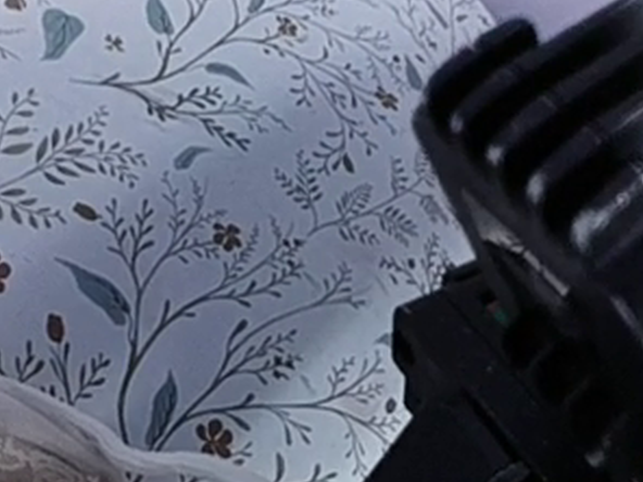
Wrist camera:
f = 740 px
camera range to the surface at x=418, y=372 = 0.140 m
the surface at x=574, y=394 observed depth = 0.120 m
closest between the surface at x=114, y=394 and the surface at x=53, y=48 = The surface at x=114, y=394
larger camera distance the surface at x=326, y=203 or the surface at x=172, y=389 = The surface at x=326, y=203
